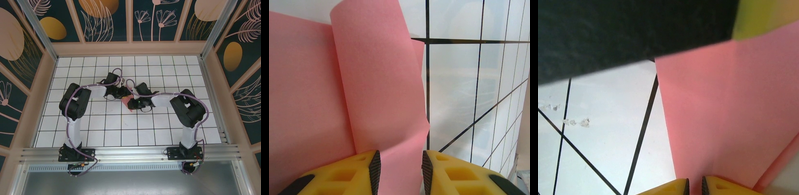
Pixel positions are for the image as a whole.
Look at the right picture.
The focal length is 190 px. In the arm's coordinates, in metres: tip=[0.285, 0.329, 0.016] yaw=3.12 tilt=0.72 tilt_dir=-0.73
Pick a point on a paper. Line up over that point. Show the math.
Paper: at (740, 106)
Where the gripper would land: (701, 184)
Error right in the image: about 0.021 m
Error up in the image: about 0.039 m
Image right, in the arm's axes = (cos(yaw), sin(yaw)) = (cos(3.12), sin(3.12)) = (-1.000, 0.022)
Image up, in the arm's axes = (-sin(yaw), cos(yaw)) = (-0.022, -1.000)
Move = error right * image right + error up * image up = 0.021 * (-1.000, 0.022) + 0.039 * (-0.022, -1.000) = (-0.022, -0.039) m
New position = tip + move = (0.285, 0.329) + (-0.022, -0.039) = (0.263, 0.290) m
Distance to move = sqrt((-0.022)^2 + (-0.039)^2) = 0.045 m
Lined up before moving (within 0.02 m)? 0.045 >= 0.02, so no
